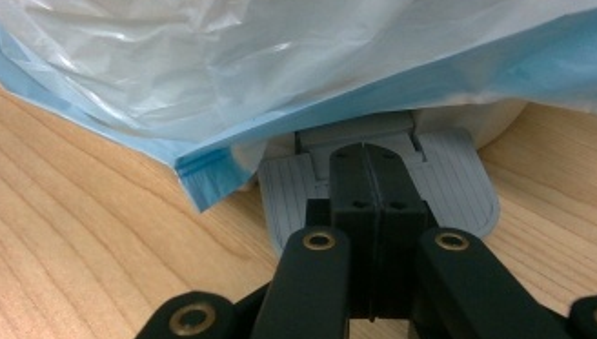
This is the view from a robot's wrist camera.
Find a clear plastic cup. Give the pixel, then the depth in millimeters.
Not in this picture
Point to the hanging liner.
x=301, y=44
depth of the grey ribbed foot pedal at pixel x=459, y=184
99 mm
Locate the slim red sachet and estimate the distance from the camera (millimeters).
Not in this picture
